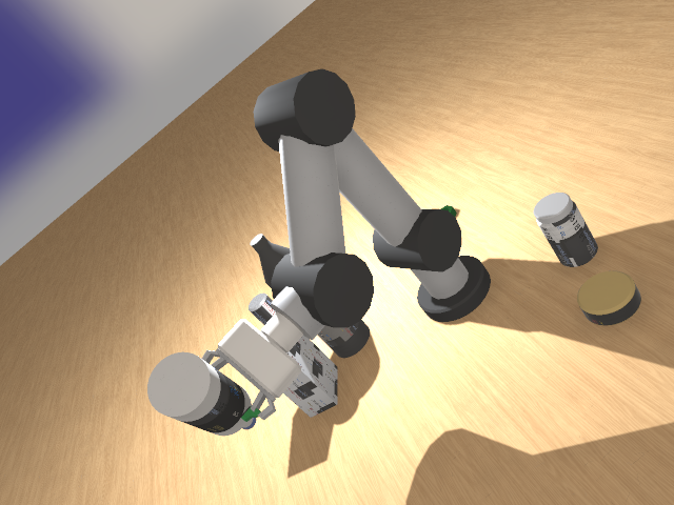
Length of the straight line joining the spot at (497, 472) and the jar at (566, 229)?
A) 153 mm B) 244 mm C) 391 mm D) 95 mm

C)

Length of the straight line joining the can at (609, 298) and the bottle at (198, 395)?
A) 1206 mm B) 591 mm

B)

Length of the straight line joining the spot at (481, 298) and the spot at (182, 389)?
A) 312 mm B) 574 mm C) 1055 mm D) 1941 mm

B)

Length of the straight line joining the spot at (459, 153) and the spot at (102, 483)?
A) 1216 mm B) 355 mm C) 657 mm

A)

Length of the straight line joining the spot at (418, 255) and the spot at (467, 290)?
A) 229 mm B) 142 mm

B)

What depth would a depth sensor at the camera report for the spot at (182, 389)?
A) 363 mm B) 1263 mm C) 195 mm D) 678 mm

D)

